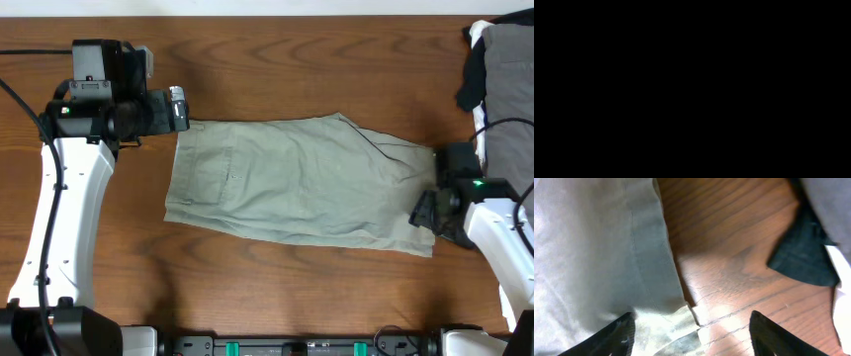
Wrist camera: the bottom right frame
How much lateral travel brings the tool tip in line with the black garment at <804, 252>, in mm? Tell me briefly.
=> For the black garment at <804, 252>: 100 mm right.
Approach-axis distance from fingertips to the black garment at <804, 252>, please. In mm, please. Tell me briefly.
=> Looks like 63 mm.
